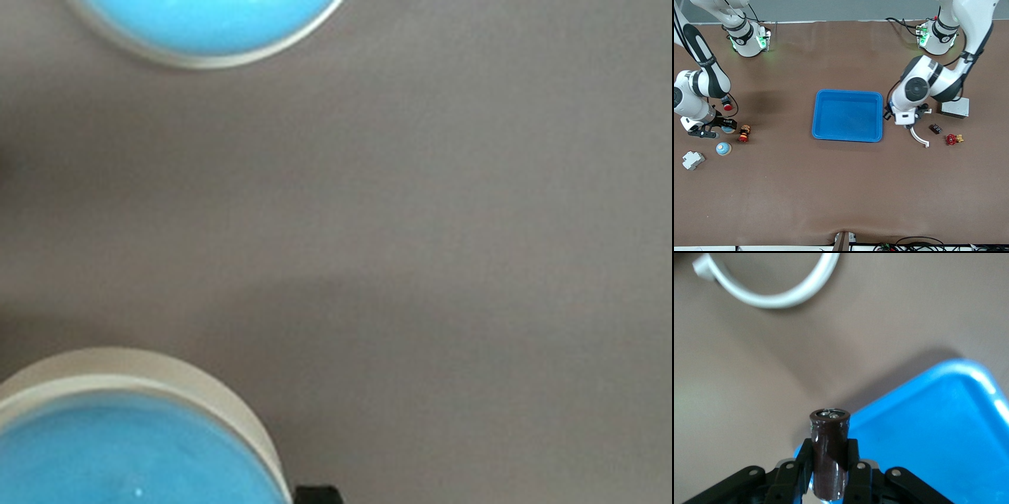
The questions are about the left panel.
> Could you work out the distance between point (550, 448) and point (661, 6)?
[A] 40.8cm
[B] 9.8cm
[C] 83.4cm
[D] 19.9cm
B
> In terms of distance to the camera, which is greater: point (550, 448) or point (126, 152)?
[A] point (550, 448)
[B] point (126, 152)
A
> Looking at this photo, what's the depth of point (531, 31)?
[A] 36.9cm
[B] 19.2cm
[C] 71.0cm
B
> Depth reading at point (661, 6)?
[A] 9.3cm
[B] 19.4cm
B
> Estimate the distance from the camera to point (159, 136).
[A] 18.6cm
[B] 13.0cm
A
